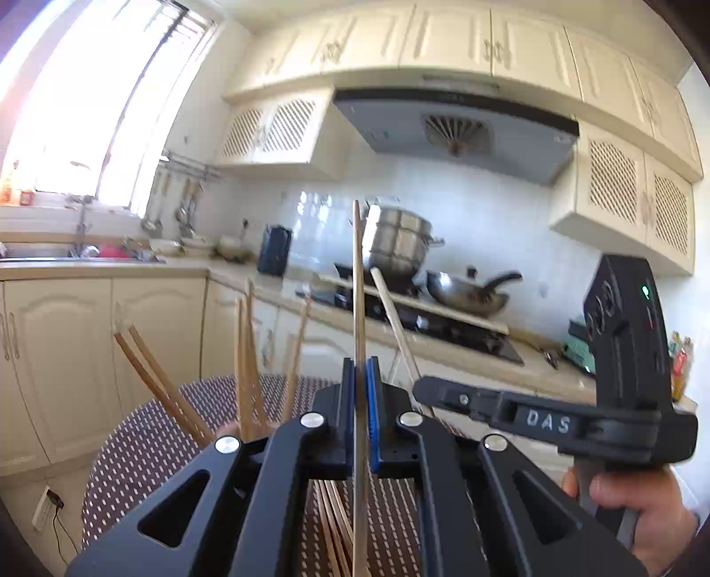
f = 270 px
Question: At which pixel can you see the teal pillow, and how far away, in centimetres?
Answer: I'd need a view that shows the teal pillow, and this one doesn't.

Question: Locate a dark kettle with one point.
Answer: (274,251)

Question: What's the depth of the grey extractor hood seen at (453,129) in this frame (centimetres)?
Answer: 89.8 centimeters, roughly.

